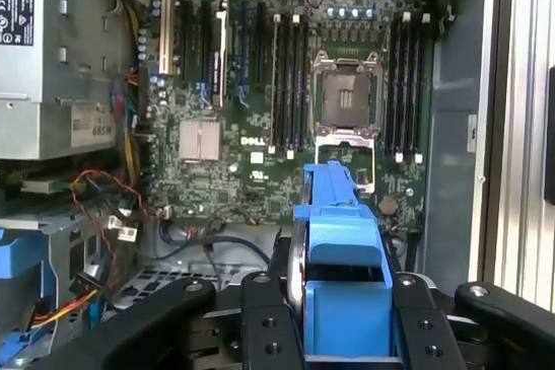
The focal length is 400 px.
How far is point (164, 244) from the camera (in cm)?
47.3
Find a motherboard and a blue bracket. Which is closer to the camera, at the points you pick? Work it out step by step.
Motherboard: pixel (291, 63), depth ≈ 44.0 cm
Blue bracket: pixel (348, 313), depth ≈ 10.3 cm
Depths: 10.3 < 44.0
Closer: blue bracket
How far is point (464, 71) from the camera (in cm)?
35.6
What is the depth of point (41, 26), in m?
0.30
